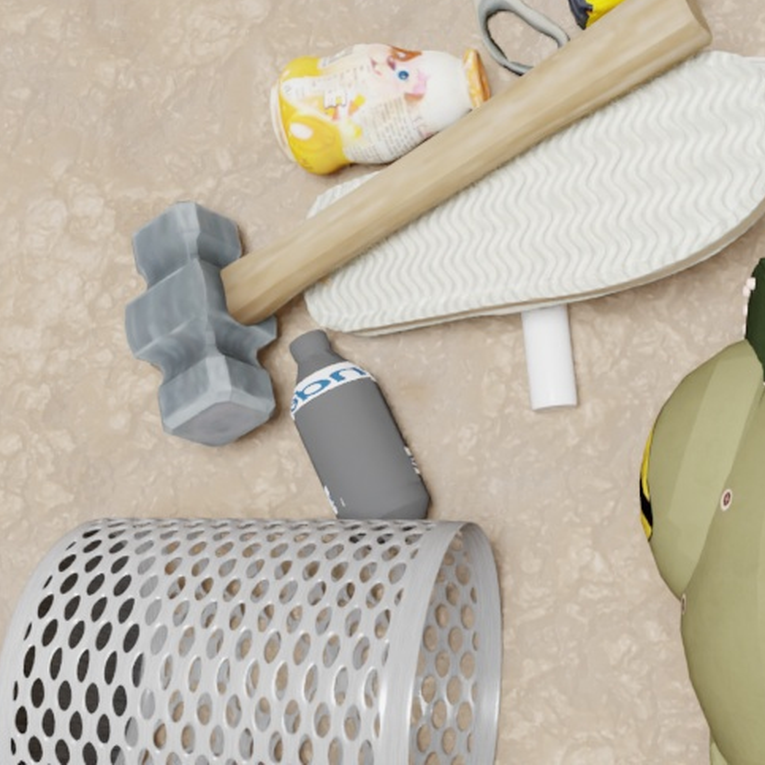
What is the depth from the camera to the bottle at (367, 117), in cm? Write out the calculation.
Edges: (273, 124), (487, 77)
Actual size across the line of sight ≈ 11.4 cm
Apparent size = sqrt((487 - 273)^2 + (124 - 77)^2) = 219 px
Focal length ≈ 1450 px
Depth = focal length * actual size / apparent size = 1450 * 11.4 / 219 = 75.5 cm
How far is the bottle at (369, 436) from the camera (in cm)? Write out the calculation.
Edges: (305, 333), (399, 520)
Actual size across the line of sight ≈ 10.4 cm
Apparent size = sqrt((399 - 305)^2 + (520 - 333)^2) = 209 px
Depth = focal length * actual size / apparent size = 1450 * 10.4 / 209 = 72.2 cm
